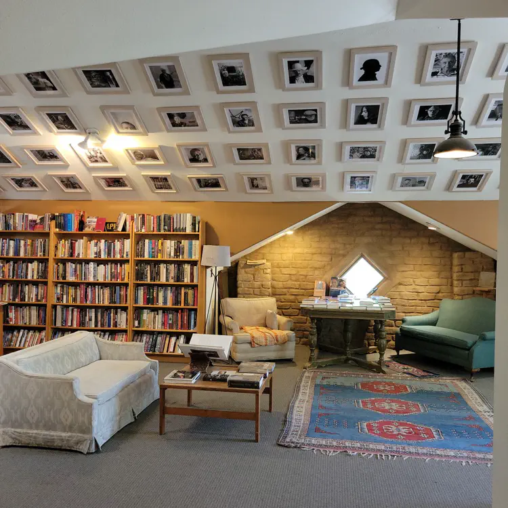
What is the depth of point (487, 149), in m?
5.443
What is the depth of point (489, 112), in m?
4.887
